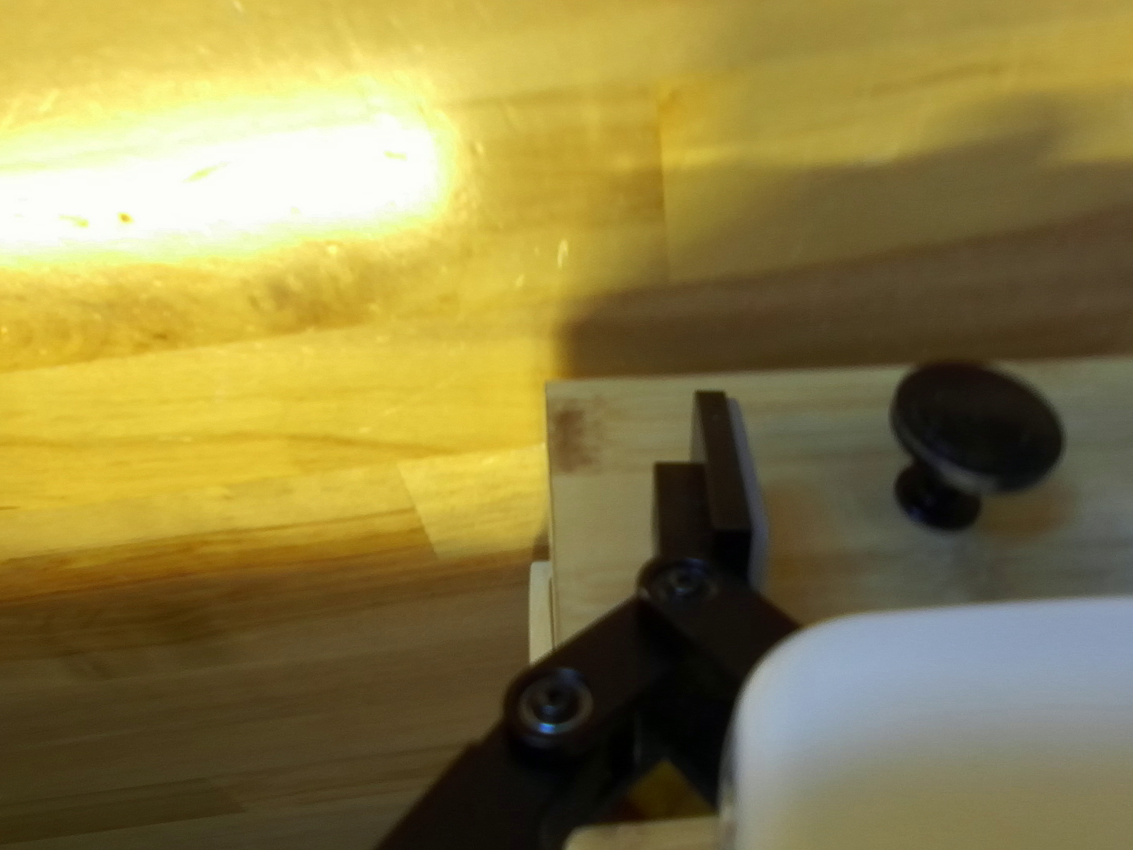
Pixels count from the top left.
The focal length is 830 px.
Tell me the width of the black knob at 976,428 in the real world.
about 1.1in
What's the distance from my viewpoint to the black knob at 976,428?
about 5.9in
